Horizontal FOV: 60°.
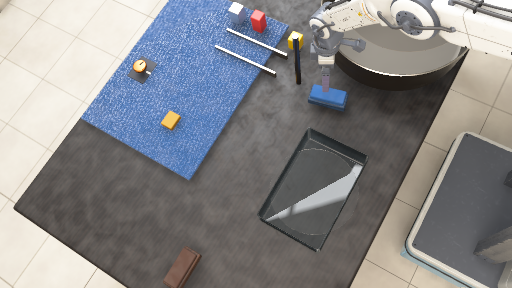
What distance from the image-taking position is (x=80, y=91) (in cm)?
234.6

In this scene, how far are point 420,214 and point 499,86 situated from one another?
32.59 inches

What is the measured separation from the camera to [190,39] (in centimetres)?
142.2

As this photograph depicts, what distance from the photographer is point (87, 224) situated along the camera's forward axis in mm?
1254

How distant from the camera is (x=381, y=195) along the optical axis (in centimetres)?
117.9

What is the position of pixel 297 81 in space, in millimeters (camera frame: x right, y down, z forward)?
(123, -186, 1312)

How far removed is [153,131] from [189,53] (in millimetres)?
281

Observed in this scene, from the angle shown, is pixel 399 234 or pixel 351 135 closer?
pixel 351 135

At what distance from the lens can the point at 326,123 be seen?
127.3cm

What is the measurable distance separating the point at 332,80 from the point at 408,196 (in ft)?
2.822

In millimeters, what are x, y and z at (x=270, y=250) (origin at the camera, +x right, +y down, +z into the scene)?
(38, 281, 1164)

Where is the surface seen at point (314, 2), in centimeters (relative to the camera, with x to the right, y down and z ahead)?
(18.9, -45.8, 143.0)

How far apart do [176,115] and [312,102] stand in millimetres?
403

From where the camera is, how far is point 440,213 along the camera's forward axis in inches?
65.90

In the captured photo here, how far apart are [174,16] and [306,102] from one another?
0.539 metres

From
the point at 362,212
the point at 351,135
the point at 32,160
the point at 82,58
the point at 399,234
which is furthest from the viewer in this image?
the point at 82,58

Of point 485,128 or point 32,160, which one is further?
point 32,160

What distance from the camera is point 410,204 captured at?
191.7 cm

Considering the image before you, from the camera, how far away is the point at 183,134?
1.303 m

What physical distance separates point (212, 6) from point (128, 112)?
0.447 m

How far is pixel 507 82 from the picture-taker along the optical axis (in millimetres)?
2062

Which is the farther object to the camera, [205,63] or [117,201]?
[205,63]

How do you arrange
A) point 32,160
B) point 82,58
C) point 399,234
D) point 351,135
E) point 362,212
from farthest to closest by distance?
point 82,58 > point 32,160 > point 399,234 > point 351,135 > point 362,212
